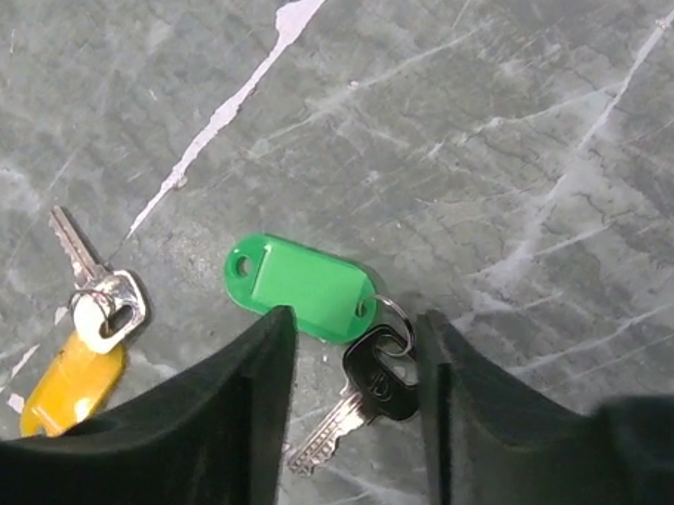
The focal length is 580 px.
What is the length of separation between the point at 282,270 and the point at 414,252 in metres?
0.04

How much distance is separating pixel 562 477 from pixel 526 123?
115mm

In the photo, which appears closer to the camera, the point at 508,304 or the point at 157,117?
the point at 508,304

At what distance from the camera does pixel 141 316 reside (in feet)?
0.61

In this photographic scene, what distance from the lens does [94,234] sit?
0.20 m

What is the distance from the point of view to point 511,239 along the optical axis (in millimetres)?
144

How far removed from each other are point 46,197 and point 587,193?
175 mm

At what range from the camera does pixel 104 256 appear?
0.646 ft

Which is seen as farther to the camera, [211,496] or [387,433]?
[387,433]

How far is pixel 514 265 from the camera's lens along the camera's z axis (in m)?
0.14

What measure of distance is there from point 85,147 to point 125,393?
0.08 meters

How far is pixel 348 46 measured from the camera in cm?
16.2

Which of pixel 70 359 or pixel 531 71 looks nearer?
pixel 531 71

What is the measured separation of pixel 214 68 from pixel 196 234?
0.167 ft

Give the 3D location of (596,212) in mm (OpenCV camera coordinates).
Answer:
(63, -10, 136)

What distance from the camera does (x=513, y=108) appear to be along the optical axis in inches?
5.68

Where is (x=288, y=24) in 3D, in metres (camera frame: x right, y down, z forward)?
(-0.014, -0.066, 0.170)

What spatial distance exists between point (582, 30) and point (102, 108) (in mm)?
150

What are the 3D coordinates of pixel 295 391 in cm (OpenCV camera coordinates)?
(-1.2, 4.0, 16.9)

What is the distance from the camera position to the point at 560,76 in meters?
0.14

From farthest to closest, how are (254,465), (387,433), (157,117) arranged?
(157,117), (387,433), (254,465)

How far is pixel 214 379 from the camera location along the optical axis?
0.10 meters

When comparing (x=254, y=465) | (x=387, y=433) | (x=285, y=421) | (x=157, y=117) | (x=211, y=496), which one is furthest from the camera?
(x=157, y=117)
